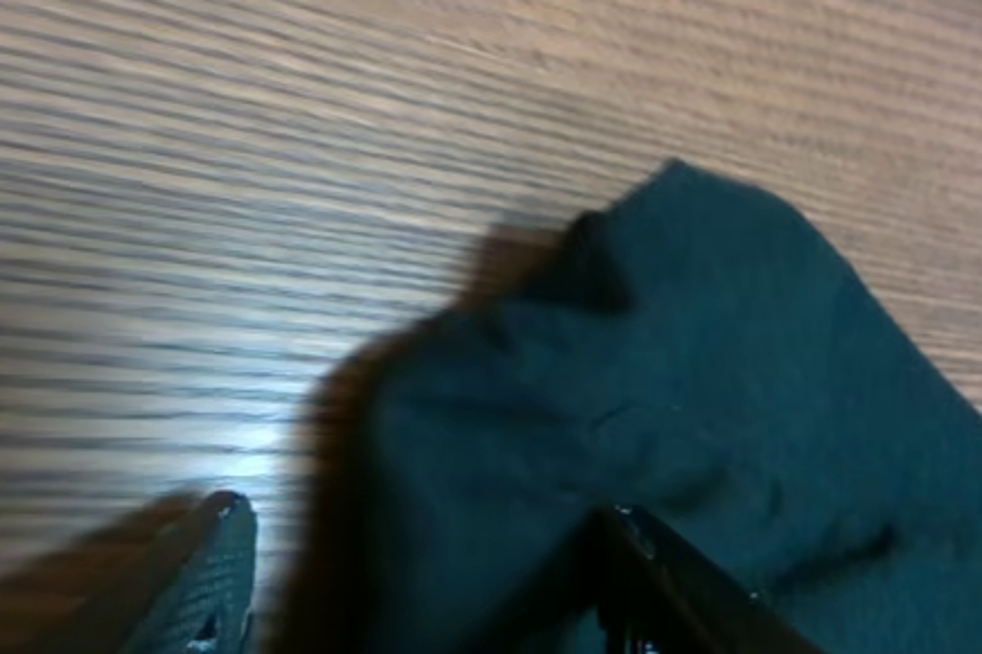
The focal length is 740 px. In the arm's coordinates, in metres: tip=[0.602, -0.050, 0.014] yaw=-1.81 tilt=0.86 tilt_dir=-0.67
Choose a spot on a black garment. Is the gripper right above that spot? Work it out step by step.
Black garment: pixel (694, 382)
Going straight down, the gripper lands at: (400, 529)
Offset right in the picture ≈ 0.060 m
Offset up in the picture ≈ 0.025 m
Picture right, in the arm's axes = (cos(yaw), sin(yaw)) = (cos(-1.81), sin(-1.81)) = (-0.237, -0.972)
Picture up, in the arm's axes = (-sin(yaw), cos(yaw)) = (0.972, -0.237)
Move = offset right · picture right + offset up · picture up = 0.060 · (-0.237, -0.972) + 0.025 · (0.972, -0.237) = (0.010, -0.064) m
Goal = tip + move = (0.602, -0.050) + (0.010, -0.064) = (0.612, -0.114) m
Length of the move = √(0.010² + (-0.064)²) = 0.065 m
Lined up (within 0.02 m)? 0.065 ≥ 0.02, so no
